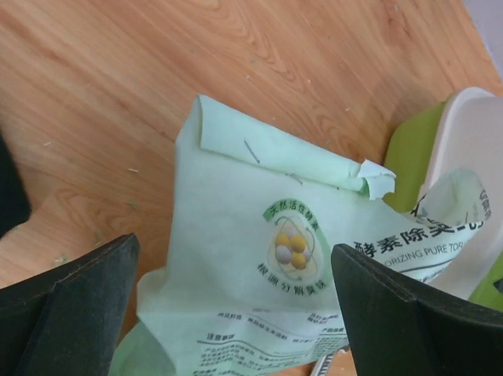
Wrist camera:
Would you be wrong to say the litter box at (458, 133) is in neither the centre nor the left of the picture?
No
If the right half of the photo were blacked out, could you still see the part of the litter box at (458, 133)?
No
